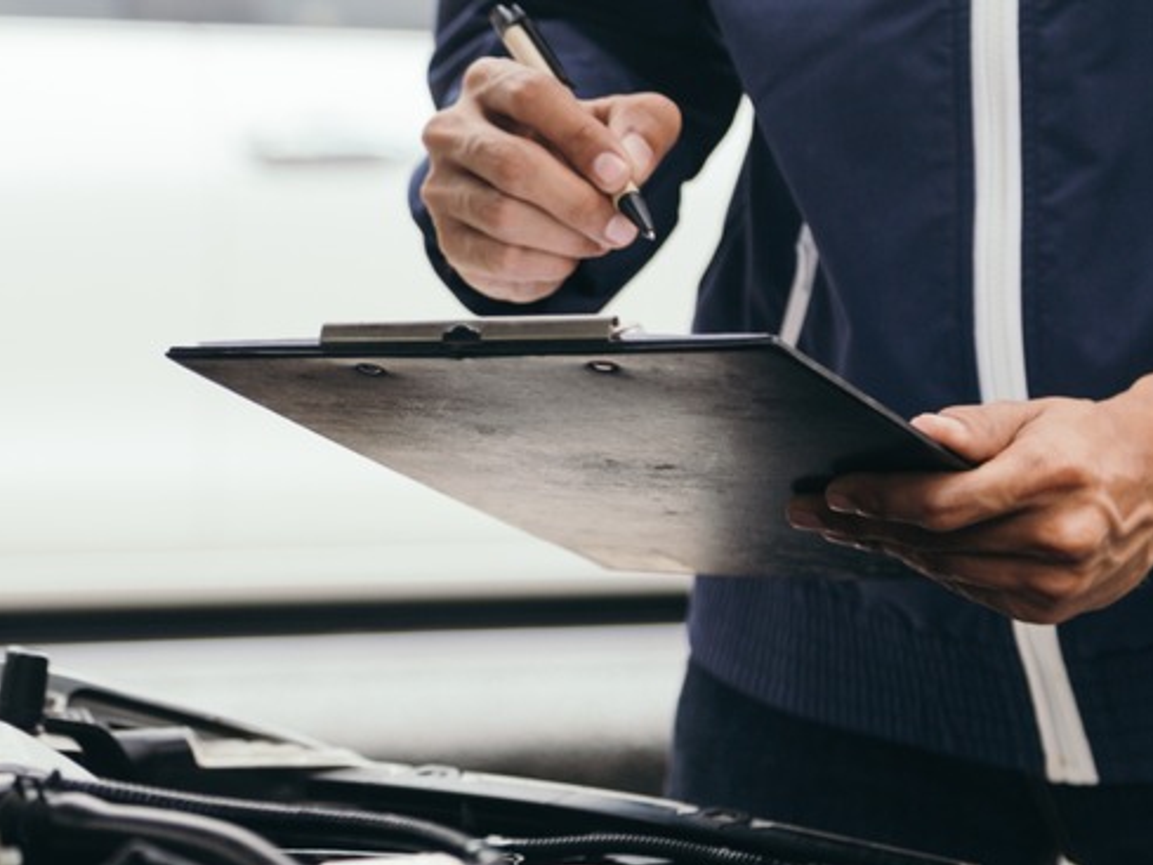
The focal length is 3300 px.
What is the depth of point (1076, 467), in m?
1.23
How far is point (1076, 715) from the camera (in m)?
1.40
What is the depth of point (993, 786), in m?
1.45
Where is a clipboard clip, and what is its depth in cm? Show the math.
Pixel: (477, 331)
Opposite edges: (321, 335), (635, 328)
Size in the image = √((635 - 321)² + (335 - 328)²) = 314 px
Physical size ≈ 10.9 cm
Depth = focal length · physical size / size in the image = 3300 · 10.9 / 314 = 114.6 cm
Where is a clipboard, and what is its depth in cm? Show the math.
Pixel: (593, 430)
Opposite edges: (168, 352), (967, 465)
Size in the image = √((967 - 168)² + (465 - 352)²) = 807 px
Physical size ≈ 29.9 cm
Depth = focal length · physical size / size in the image = 3300 · 29.9 / 807 = 122.3 cm
